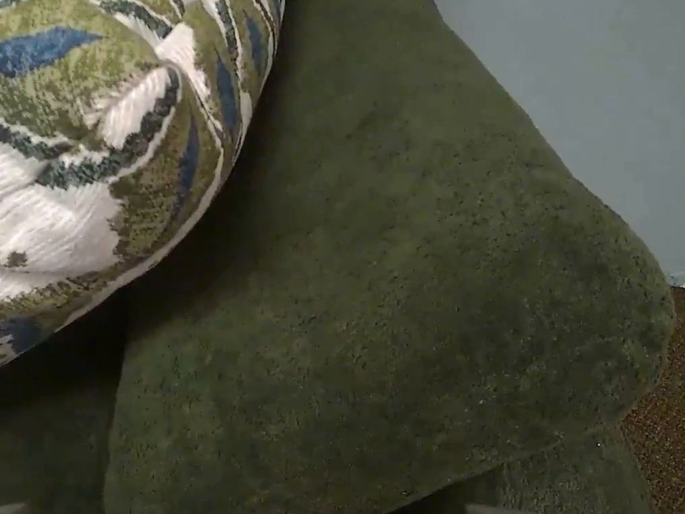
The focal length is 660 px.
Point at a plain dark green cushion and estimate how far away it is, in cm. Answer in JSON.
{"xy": [399, 304], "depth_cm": 26.5}
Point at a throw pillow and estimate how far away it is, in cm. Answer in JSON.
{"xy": [28, 114], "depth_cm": 22.1}
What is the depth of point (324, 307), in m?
0.287
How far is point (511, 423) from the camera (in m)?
0.265
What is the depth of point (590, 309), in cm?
23.9
